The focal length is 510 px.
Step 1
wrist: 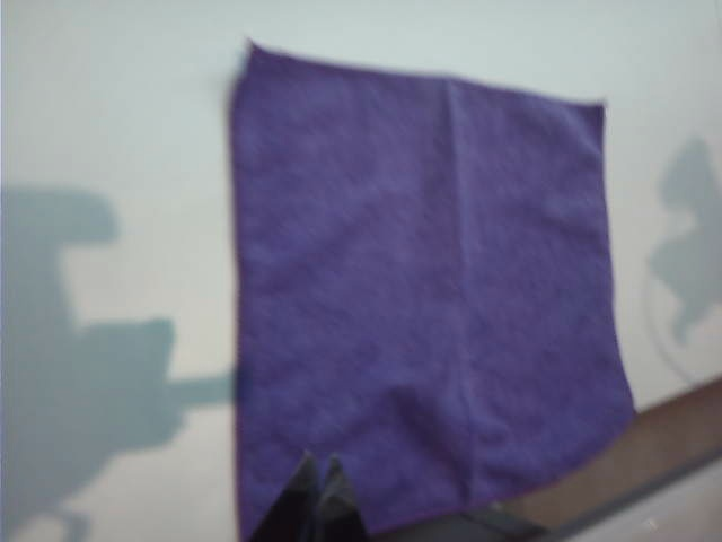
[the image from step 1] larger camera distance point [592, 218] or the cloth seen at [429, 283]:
point [592, 218]
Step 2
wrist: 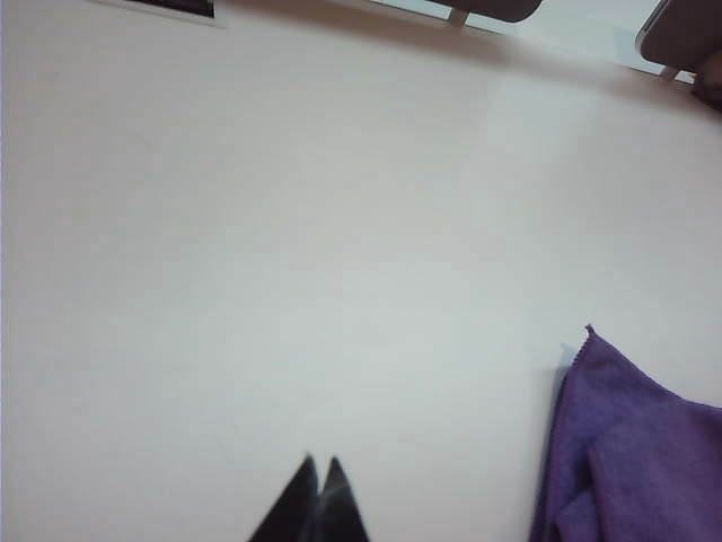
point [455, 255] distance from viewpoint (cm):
36.4
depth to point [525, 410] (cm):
29.1
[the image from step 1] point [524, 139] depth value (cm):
38.8
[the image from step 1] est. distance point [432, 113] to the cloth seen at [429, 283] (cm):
11.8
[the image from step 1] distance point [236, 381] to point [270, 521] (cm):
21.7
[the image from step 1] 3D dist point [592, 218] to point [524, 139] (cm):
8.7
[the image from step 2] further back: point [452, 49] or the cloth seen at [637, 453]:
point [452, 49]
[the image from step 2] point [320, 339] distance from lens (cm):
28.0
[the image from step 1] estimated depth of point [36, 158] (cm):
25.6
